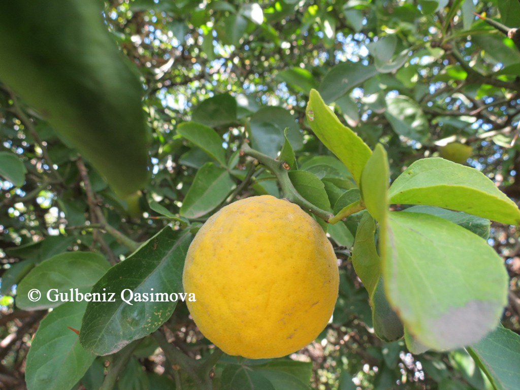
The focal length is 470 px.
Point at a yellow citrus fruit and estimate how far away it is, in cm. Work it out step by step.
Location: (260, 278)
Edges: (259, 196), (263, 357)
Size in pixels = √((263 - 259)² + (357 - 196)²) = 161 px
True size ≈ 5.1 cm
Distance = focal length × true size / size in pixels = 470 × 5.1 / 161 = 14.9 cm
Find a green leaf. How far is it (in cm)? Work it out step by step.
Location: (442, 280)
Edges: (391, 212), (483, 335)
Size in pixels = √((483 - 391)² + (335 - 212)²) = 154 px
True size ≈ 3.5 cm
Distance = focal length × true size / size in pixels = 470 × 3.5 / 154 = 10.7 cm
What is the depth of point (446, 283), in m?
0.108
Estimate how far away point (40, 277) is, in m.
0.213
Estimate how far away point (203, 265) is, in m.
0.153
